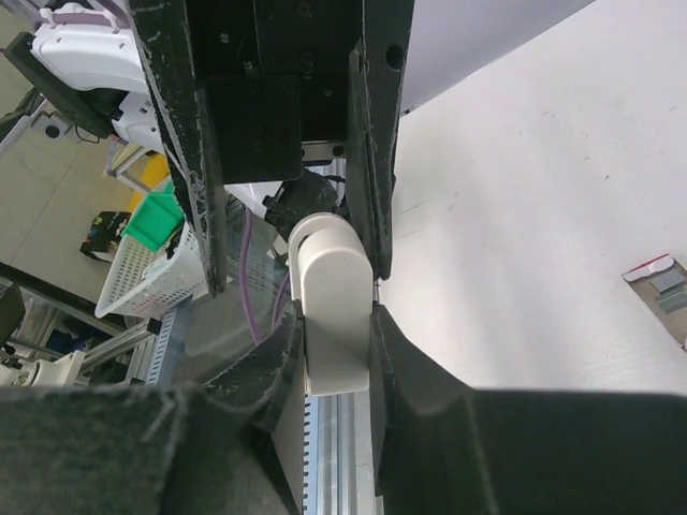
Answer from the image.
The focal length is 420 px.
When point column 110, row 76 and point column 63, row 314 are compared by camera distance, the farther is point column 63, row 314.
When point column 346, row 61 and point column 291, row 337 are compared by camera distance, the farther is point column 346, row 61.
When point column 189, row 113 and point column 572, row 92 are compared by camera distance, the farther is point column 572, row 92.
